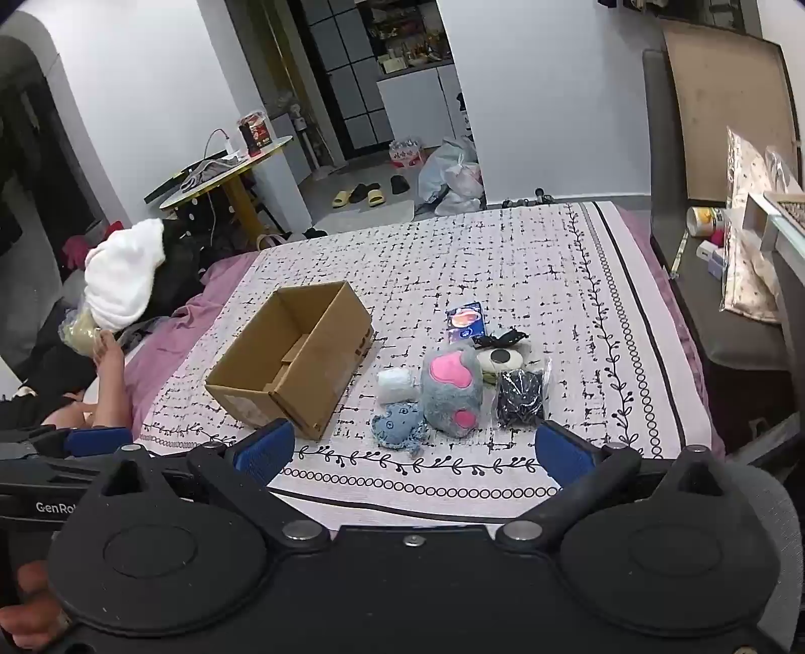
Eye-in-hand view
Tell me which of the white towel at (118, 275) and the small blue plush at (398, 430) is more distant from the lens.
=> The white towel.
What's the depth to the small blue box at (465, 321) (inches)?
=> 21.1 in.
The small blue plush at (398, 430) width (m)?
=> 0.064 m.
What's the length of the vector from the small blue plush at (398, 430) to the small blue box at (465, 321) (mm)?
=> 194 mm.
